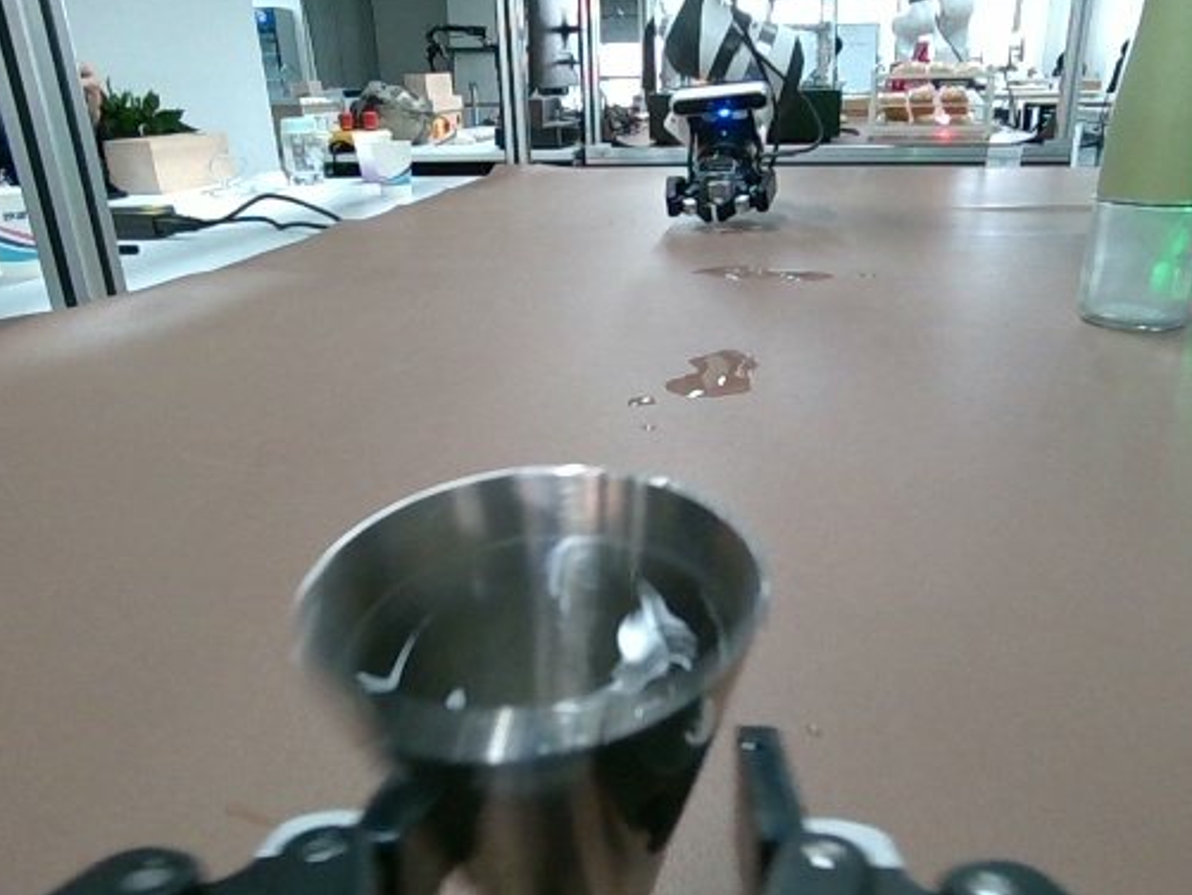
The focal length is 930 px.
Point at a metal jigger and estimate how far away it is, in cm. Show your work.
Position in the image: (534, 631)
Edge pixels: (303, 641), (693, 779)
Apparent size = sqrt((693 - 303)^2 + (779 - 641)^2) = 414 px
Real size ≈ 5.4 cm
Depth = focal length * real size / apparent size = 930 * 5.4 / 414 = 12.1 cm
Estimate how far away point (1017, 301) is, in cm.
71.6
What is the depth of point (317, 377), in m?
0.557
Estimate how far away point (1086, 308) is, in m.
0.656
